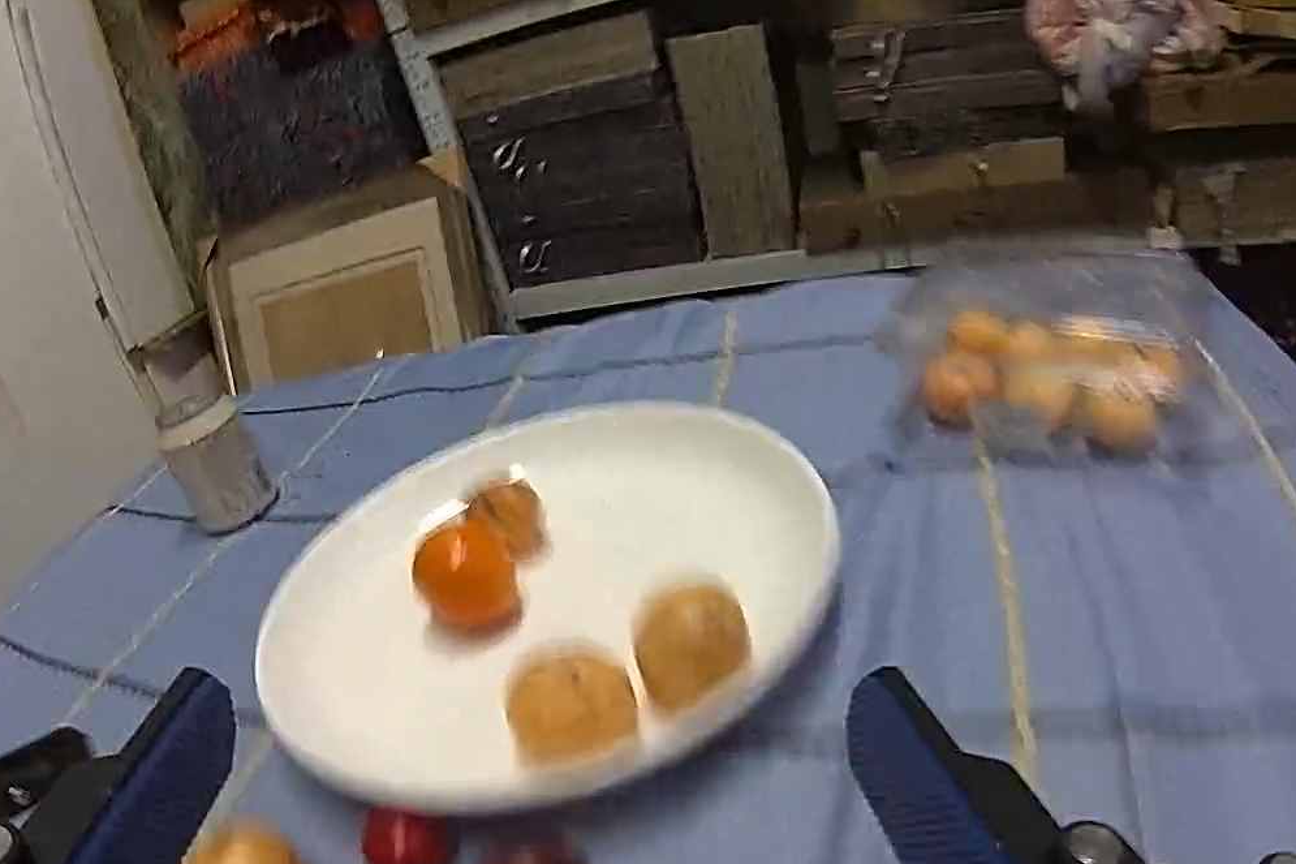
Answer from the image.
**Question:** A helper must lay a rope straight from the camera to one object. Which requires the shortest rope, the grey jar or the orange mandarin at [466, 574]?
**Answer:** The orange mandarin.

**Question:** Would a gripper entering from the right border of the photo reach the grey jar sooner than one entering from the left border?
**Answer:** No.

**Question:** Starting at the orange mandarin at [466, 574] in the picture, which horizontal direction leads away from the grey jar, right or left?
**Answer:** Right.

